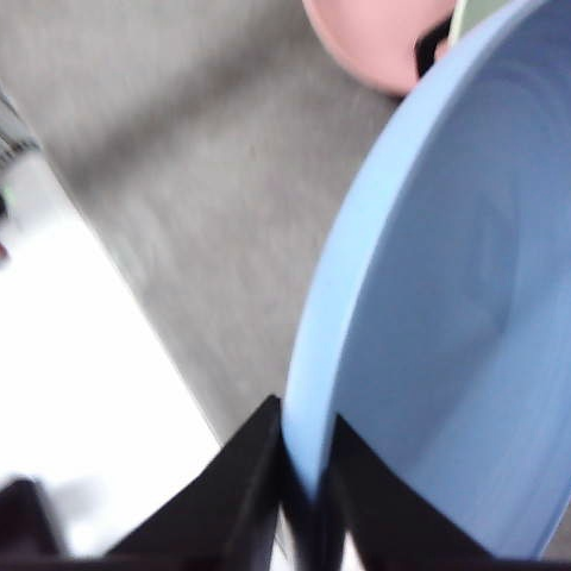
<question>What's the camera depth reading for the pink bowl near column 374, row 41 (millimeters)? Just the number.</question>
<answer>416</answer>
